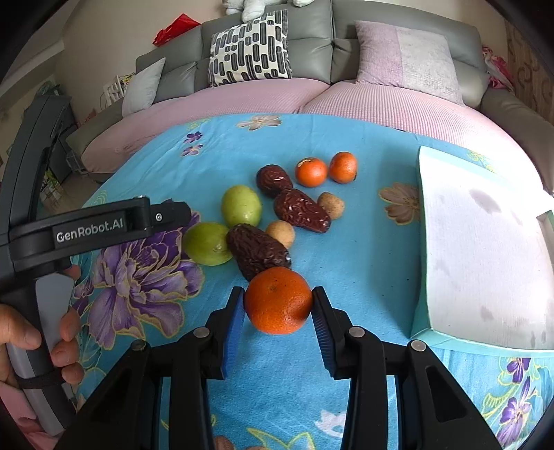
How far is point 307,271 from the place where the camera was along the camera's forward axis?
163 mm

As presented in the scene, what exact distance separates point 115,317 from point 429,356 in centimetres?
23.9

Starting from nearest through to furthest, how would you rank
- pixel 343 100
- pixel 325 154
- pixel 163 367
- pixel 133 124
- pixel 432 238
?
pixel 163 367 < pixel 432 238 < pixel 325 154 < pixel 343 100 < pixel 133 124

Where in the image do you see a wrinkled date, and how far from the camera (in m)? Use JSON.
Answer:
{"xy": [256, 251], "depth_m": 0.148}

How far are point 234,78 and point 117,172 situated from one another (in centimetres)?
65.8

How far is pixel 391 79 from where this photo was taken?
1.572 feet

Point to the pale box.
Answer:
(485, 263)

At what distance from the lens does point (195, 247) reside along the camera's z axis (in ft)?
0.55

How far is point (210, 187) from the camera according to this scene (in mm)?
254

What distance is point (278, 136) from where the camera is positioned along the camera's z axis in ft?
1.03

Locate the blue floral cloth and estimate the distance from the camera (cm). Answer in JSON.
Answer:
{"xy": [346, 249], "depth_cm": 17.0}

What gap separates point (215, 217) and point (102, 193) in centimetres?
28.8

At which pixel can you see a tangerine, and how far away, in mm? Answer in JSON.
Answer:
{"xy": [278, 299], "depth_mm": 104}

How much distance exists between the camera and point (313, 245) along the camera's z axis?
0.586 ft

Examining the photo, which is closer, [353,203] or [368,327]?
[368,327]

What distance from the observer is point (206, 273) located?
0.579ft

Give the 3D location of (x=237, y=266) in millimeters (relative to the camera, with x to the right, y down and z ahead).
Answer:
(-33, 24, 177)

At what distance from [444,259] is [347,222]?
3.93 inches

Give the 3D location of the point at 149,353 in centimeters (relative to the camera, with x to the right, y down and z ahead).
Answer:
(-4.8, 4.4, 6.2)

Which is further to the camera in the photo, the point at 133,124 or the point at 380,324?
the point at 133,124

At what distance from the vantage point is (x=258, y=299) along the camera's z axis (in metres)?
0.11
